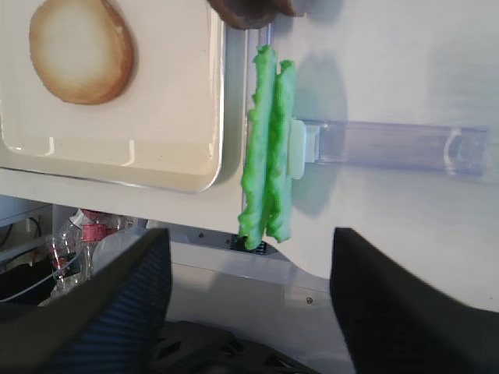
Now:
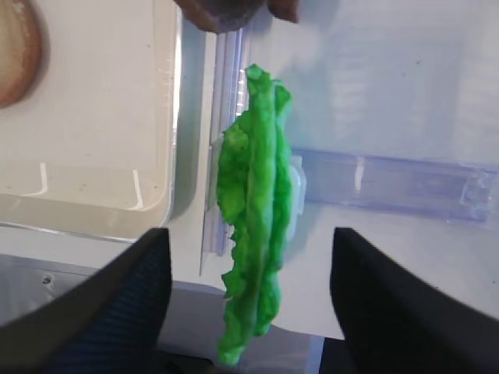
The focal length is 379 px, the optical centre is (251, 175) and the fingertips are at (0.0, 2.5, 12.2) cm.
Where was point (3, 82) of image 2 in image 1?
[108, 81]
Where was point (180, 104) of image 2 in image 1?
[225, 91]
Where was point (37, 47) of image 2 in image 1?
[130, 57]
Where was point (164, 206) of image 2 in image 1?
[214, 171]
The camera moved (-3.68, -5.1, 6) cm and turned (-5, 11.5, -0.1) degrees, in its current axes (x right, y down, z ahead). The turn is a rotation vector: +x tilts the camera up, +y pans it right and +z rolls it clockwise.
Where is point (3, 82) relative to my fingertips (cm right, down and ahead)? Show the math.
Match in image 1: (108, 81)
Lens distortion: small
Corrected for the turn = (108, 81) rotated by (5, -11.5, 0.1) degrees = (7, 32)
Parallax in y = 32 − 82 = -50 px
Pixels from centre = 32 − 175 = -143 px
Depth = (focal length × move down − pixels from centre × move ahead) ÷ parallax = (379 × (-5.1) − (-143) × 6) ÷ (-50) = (-1932.9 − (-858)) ÷ (-50) = -1074.9 ÷ (-50) = 21.5 cm
Right of the camera ≈ -13.9 cm
Down from the camera ≈ -5.2 cm
Offset = (right, down, depth) − fingertips = (-13.9, -5.2, 21.5) − (0.0, 2.5, 12.2) = (-13.9, -7.7, 9.3) cm
Between the fingers? no
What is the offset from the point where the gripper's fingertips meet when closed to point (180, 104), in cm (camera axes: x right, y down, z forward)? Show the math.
Match in image 1: (225, 91)
Lens distortion: small
Corrected for the turn = (225, 91) rotated by (5, -11.5, 0.1) degrees = (145, 52)
Parallax in y = 52 − 104 = -52 px
Pixels from centre = 52 − 175 = -123 px
Depth = (focal length × move down − pixels from centre × move ahead) ÷ parallax = (379 × (-5.1) − (-123) × 6) ÷ (-52) = (-1932.9 − (-738)) ÷ (-52) = -1194.9 ÷ (-52) = 23.0 cm
Right of the camera = (x − centre x) × depth ÷ focal length = (180 − 251) × 23.0 ÷ 379 = -4.3 cm
Down from the camera = (y − centre y) × depth ÷ focal length = (104 − 175) × 23.0 ÷ 379 = -4.3 cm
Offset = (right, down, depth) − fingertips = (-4.3, -4.3, 23.0) − (0.0, 2.5, 12.2) = (-4.3, -6.8, 10.8) cm
Between the fingers? no
